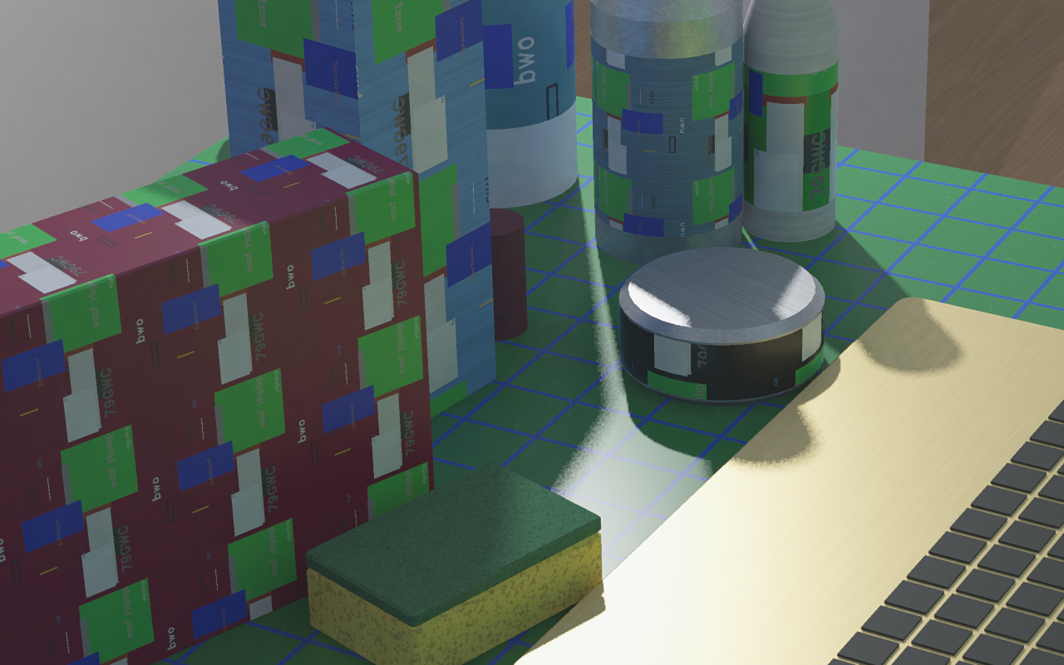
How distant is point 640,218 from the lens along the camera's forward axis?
1.29 meters

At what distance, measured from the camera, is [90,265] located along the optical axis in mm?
966

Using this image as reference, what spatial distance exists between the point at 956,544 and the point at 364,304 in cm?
23.2

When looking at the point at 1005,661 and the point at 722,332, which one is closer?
the point at 1005,661

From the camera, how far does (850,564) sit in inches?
41.34

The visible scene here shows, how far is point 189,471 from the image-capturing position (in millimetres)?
1007

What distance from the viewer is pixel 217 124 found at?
2765 millimetres

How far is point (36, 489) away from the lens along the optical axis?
968mm

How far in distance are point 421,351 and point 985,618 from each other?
22.3 cm

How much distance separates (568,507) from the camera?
1.05m

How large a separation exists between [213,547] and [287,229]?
11.8 cm

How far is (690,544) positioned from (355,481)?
0.12 meters

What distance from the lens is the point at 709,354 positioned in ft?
3.83

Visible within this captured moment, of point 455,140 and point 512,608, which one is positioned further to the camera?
point 455,140

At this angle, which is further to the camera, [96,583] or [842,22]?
[842,22]

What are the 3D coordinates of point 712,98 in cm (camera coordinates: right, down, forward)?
(7.9, -10.2, 126.8)

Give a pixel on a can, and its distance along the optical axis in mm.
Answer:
[721,326], 1170 mm

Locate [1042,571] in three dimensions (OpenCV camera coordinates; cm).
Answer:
(18.2, 8.5, 104.0)
